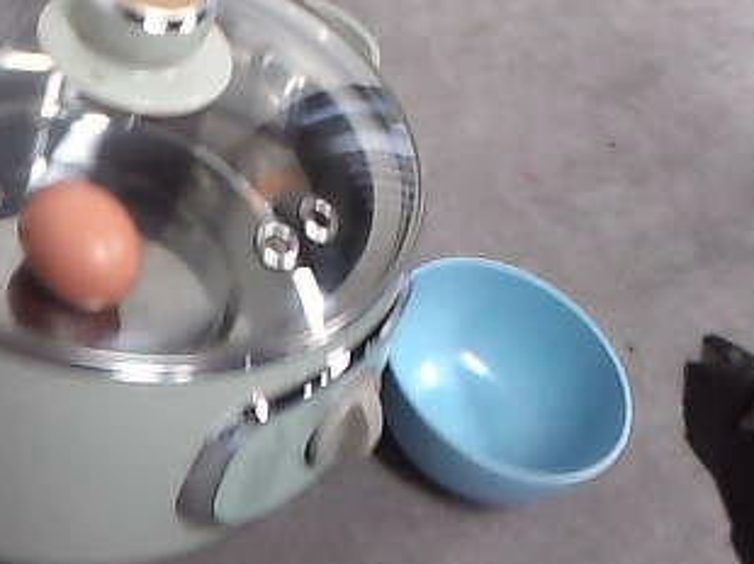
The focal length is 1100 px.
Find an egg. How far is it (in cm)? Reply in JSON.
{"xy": [79, 237], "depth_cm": 43.1}
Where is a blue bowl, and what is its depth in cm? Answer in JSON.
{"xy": [507, 390], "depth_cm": 53.1}
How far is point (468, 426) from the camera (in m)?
0.516
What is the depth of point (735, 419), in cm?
12.0
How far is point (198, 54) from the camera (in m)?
0.382
